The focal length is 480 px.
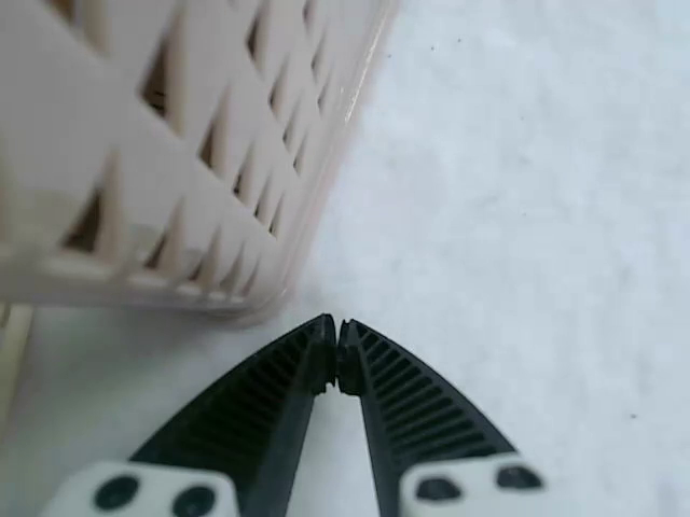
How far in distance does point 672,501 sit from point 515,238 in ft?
0.274

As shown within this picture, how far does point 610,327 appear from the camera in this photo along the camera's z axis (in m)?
0.138

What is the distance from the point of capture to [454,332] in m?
0.137

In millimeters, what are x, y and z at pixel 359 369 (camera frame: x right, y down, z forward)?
(2, 25, 108)

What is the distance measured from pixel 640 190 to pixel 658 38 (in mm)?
48

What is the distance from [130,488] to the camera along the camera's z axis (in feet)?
0.240

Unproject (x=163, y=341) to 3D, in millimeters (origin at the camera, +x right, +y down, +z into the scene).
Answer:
(-52, 23, 136)

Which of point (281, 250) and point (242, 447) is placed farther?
point (281, 250)

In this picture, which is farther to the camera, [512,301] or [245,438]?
[512,301]

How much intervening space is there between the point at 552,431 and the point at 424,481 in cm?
7.4

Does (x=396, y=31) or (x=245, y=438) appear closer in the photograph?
(x=245, y=438)

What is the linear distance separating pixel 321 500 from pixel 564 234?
3.97 inches

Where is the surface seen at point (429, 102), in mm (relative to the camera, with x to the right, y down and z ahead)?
(24, -46, 145)

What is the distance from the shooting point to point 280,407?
9.4 cm

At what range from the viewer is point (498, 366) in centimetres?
13.6

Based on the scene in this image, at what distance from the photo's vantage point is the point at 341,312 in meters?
0.137

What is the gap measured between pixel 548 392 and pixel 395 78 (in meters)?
0.101

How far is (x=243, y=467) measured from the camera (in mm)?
81

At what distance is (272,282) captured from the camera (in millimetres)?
130

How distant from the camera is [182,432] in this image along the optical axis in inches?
3.44

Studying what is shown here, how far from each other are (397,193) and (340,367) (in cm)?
5.4
